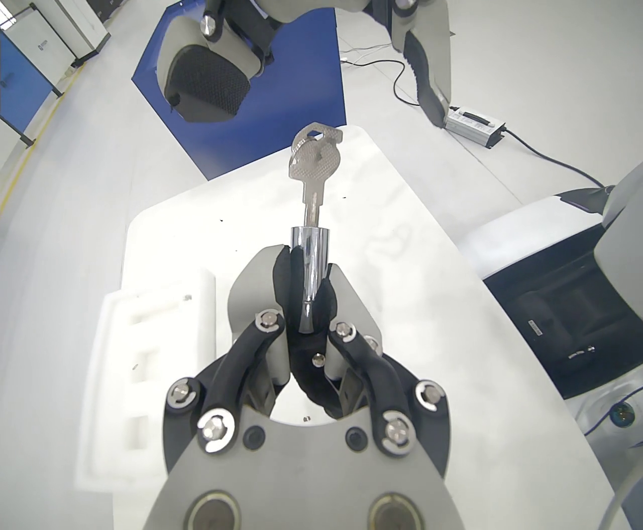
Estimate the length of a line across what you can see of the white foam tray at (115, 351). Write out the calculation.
Actual span: about 29.0 cm
Edges: (125, 493), (167, 284)
Span in pixels = sqrt((167 - 125)^2 + (493 - 284)^2) = 213 px
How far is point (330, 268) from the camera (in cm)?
12.1
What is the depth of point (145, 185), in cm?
167.8
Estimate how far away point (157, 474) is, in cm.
27.5
